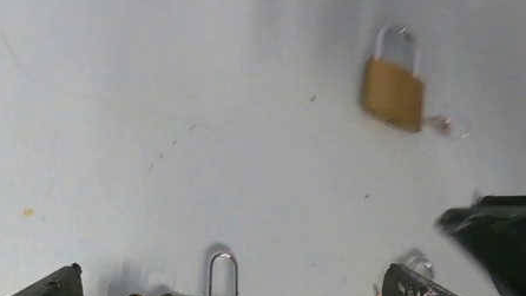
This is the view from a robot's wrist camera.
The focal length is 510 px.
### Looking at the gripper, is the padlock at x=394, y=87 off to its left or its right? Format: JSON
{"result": "right"}

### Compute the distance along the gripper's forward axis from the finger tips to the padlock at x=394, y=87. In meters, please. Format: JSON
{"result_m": 0.300}

